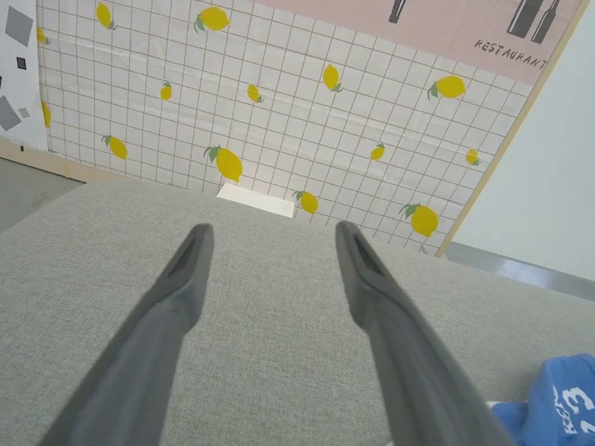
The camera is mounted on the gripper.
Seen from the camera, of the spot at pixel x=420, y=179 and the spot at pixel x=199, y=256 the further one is the spot at pixel x=420, y=179.
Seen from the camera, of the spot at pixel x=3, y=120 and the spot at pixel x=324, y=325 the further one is the spot at pixel x=3, y=120.
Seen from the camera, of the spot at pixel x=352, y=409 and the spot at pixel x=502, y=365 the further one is the spot at pixel x=502, y=365.
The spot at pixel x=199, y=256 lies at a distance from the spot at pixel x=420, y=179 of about 890 mm.
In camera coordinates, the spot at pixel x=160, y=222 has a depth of 334 mm.
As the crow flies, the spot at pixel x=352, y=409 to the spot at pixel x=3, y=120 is 1202 mm.
